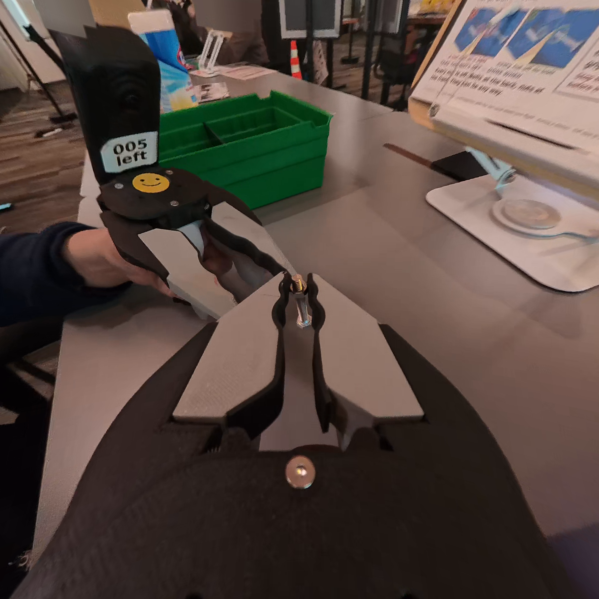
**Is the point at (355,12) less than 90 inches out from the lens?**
no

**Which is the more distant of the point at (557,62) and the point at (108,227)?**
The point at (557,62).

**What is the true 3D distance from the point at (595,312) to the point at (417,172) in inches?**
About 12.5 inches, straight-line.

